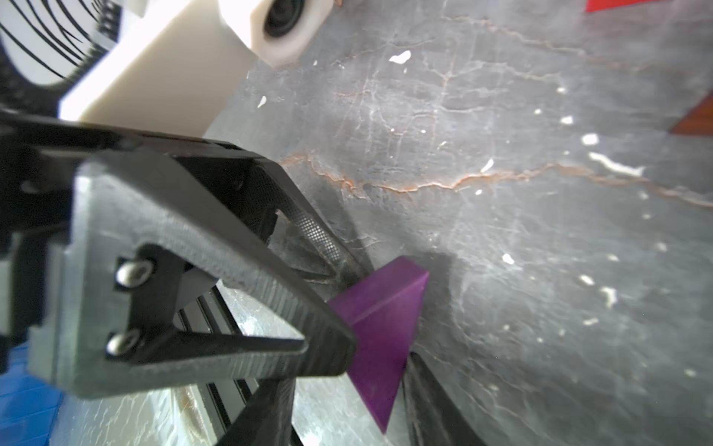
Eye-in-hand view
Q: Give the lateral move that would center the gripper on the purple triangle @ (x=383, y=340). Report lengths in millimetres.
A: 12 mm right.
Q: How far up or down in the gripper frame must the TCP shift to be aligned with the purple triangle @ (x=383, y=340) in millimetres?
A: 12 mm up.
